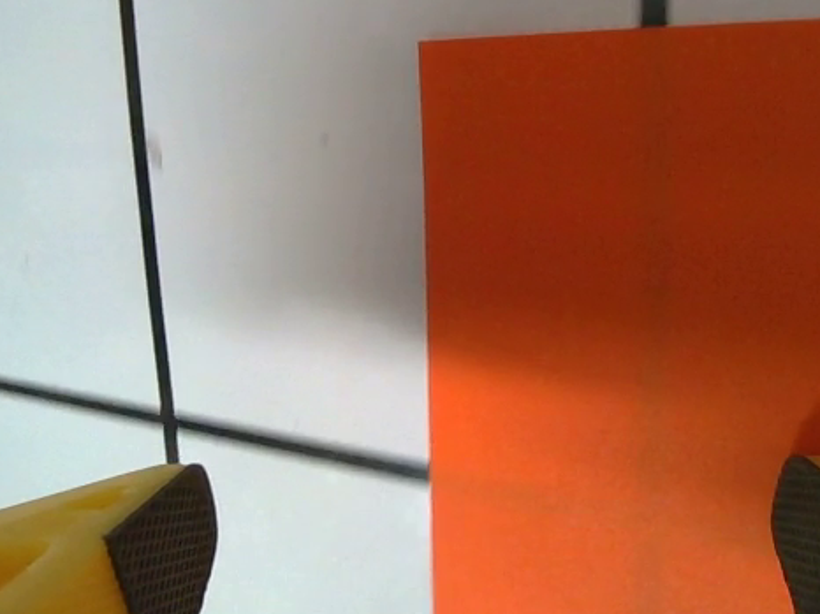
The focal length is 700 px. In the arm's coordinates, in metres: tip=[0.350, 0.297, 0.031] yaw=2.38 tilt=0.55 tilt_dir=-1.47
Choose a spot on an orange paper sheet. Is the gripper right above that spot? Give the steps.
Orange paper sheet: pixel (731, 248)
Spot straight below the gripper: (541, 445)
Gap right in the image ≈ 0.028 m
Gap up in the image ≈ 0.032 m
Image right, in the arm's axes = (cos(yaw), sin(yaw)) = (cos(2.38), sin(2.38)) = (-0.724, 0.690)
Image up, in the arm's axes = (-sin(yaw), cos(yaw)) = (-0.690, -0.724)
Move = gap right · image right + gap up · image up = 0.028 · (-0.724, 0.690) + 0.032 · (-0.690, -0.724) = (-0.042, -0.004) m
Goal = tip + move = (0.350, 0.297) + (-0.042, -0.004) = (0.308, 0.293) m
Length of the move = √((-0.042)² + (-0.004)²) = 0.042 m
Lined up (within 0.02 m)? 0.042 ≥ 0.02, so no
